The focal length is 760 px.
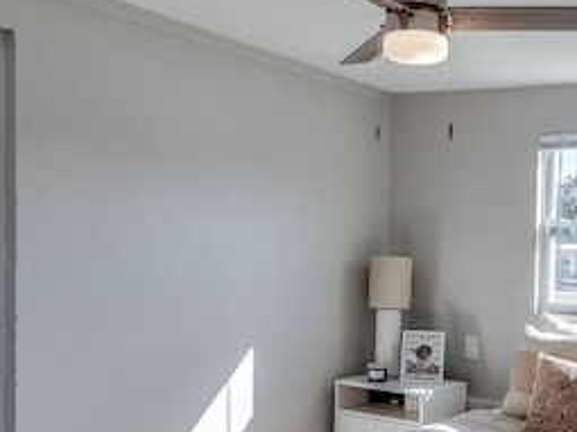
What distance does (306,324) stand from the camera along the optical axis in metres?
3.97

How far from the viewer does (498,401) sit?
12.7 feet

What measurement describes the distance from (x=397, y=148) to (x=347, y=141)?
38 centimetres

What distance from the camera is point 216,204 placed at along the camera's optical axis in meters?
3.53

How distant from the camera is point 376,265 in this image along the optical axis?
410cm

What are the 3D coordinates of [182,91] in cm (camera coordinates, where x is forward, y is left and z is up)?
(340, 42, 52)

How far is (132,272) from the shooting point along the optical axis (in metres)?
3.21

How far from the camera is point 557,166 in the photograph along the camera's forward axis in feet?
12.6

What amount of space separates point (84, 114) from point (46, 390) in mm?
1017

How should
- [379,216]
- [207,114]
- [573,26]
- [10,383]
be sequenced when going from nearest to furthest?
[573,26] < [10,383] < [207,114] < [379,216]

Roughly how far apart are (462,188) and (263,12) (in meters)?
1.62

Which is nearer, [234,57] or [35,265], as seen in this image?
[35,265]

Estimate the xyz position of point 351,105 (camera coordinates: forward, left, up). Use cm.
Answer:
(423, -36, 61)

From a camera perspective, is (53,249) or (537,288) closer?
(53,249)

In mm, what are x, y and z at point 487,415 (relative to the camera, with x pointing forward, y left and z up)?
(3377, -913, -922)

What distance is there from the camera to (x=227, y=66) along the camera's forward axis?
11.7 feet

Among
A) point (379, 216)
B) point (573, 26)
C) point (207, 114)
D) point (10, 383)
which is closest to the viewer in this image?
point (573, 26)

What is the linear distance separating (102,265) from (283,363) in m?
1.14

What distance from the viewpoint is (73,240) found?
3.02 metres

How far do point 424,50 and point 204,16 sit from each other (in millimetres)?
1383

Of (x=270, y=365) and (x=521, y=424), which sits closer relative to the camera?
(x=521, y=424)

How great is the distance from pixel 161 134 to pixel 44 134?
501 mm

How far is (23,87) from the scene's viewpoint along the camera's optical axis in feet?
9.58
